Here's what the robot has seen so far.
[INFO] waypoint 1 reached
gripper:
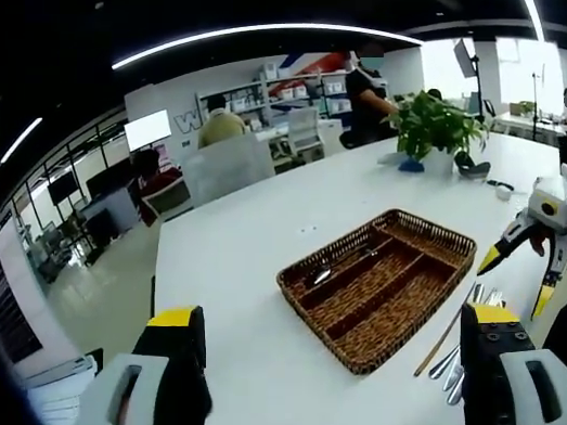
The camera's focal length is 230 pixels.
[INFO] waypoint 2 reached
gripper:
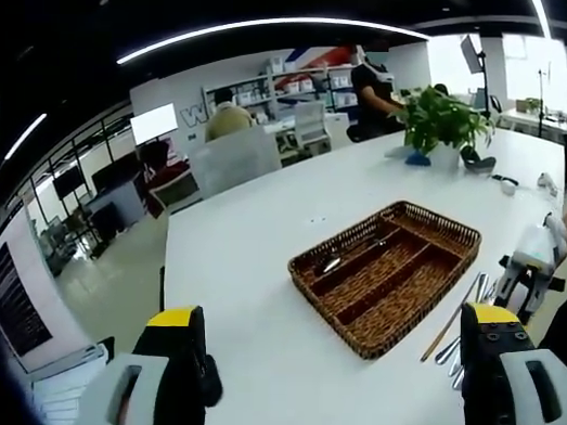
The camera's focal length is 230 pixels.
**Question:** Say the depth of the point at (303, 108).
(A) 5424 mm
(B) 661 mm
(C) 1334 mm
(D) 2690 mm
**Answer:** (D) 2690 mm

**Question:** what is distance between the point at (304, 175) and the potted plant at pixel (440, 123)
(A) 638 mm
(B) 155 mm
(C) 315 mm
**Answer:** (A) 638 mm

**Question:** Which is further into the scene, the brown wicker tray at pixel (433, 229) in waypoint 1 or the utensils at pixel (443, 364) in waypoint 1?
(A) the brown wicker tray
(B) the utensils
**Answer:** (A) the brown wicker tray

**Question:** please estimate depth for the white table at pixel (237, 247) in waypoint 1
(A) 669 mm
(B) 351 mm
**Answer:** (A) 669 mm

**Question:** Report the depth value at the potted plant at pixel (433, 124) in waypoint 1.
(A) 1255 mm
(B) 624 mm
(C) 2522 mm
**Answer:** (B) 624 mm

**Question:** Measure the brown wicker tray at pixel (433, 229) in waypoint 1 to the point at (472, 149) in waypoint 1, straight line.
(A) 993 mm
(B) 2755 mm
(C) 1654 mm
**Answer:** (A) 993 mm

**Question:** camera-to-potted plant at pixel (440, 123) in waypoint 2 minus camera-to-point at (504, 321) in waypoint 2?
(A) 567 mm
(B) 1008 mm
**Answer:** (A) 567 mm

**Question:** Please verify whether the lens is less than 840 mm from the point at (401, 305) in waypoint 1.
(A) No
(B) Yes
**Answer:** (B) Yes

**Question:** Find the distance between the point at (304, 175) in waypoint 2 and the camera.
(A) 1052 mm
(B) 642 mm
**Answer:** (A) 1052 mm

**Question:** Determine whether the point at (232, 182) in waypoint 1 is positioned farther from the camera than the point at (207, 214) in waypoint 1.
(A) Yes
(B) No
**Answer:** (A) Yes

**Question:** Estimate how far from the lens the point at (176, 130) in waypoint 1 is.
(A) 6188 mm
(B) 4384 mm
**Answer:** (B) 4384 mm

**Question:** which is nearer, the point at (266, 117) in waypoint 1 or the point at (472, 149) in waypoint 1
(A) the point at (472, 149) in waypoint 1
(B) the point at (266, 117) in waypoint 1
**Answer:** (A) the point at (472, 149) in waypoint 1

